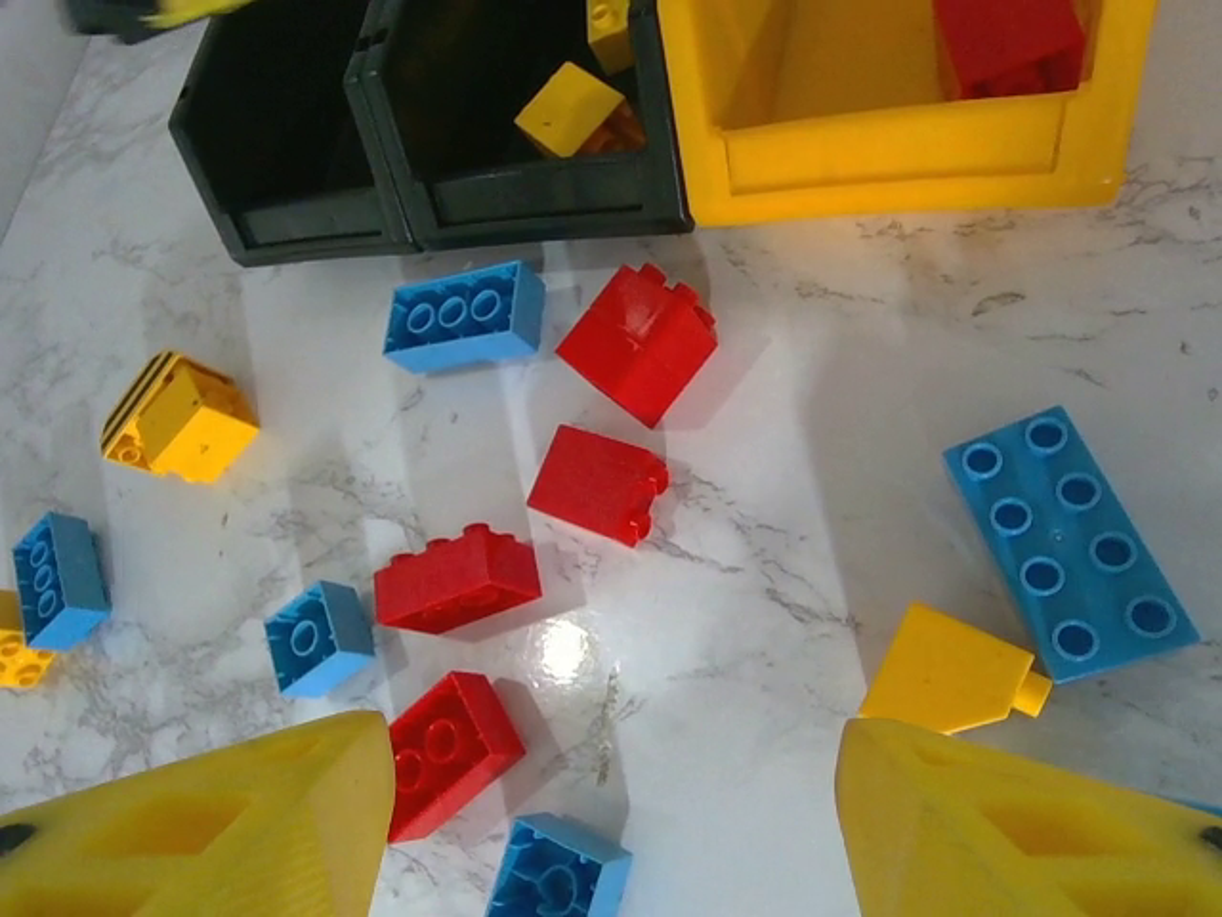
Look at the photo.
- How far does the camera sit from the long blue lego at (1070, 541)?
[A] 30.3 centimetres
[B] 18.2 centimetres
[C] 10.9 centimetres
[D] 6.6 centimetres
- B
